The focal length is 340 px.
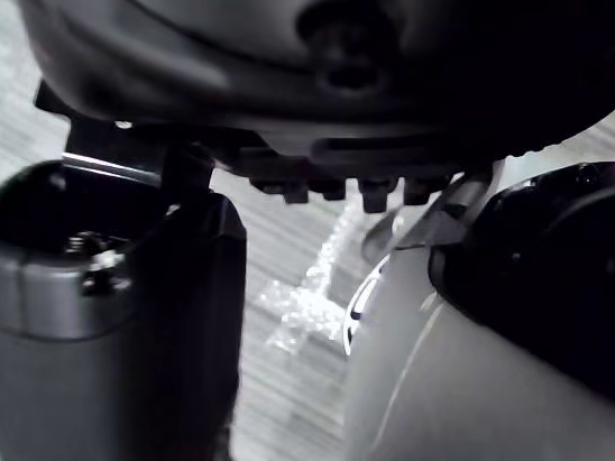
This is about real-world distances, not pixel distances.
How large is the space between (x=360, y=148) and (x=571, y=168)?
10.0cm

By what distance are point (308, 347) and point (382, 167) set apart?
0.57m

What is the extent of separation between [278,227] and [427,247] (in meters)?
0.45

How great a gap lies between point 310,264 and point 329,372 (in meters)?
0.20

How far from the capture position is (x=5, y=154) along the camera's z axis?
2.117 feet

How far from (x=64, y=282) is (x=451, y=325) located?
0.10m

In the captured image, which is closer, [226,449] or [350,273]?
[226,449]

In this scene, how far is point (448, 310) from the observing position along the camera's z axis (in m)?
0.12

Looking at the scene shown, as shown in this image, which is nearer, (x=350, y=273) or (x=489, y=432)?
(x=489, y=432)

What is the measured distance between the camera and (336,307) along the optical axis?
22.79 inches

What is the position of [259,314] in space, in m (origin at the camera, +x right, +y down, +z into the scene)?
(-0.083, 0.147, 0.593)

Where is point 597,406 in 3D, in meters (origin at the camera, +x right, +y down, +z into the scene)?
(0.045, 0.027, 0.050)

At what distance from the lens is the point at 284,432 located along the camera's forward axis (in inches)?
24.29

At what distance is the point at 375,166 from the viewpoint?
2.68 inches

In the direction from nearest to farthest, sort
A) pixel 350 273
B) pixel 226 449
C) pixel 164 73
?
pixel 164 73
pixel 226 449
pixel 350 273

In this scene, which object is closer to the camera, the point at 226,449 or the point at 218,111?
the point at 218,111

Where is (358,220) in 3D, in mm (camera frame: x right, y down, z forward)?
(86, -16, 566)

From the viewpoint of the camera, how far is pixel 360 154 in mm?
64

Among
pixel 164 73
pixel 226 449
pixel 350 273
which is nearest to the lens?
pixel 164 73

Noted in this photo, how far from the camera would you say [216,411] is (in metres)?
0.07

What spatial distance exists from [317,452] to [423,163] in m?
0.70

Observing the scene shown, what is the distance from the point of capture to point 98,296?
47 mm

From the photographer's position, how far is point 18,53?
618mm
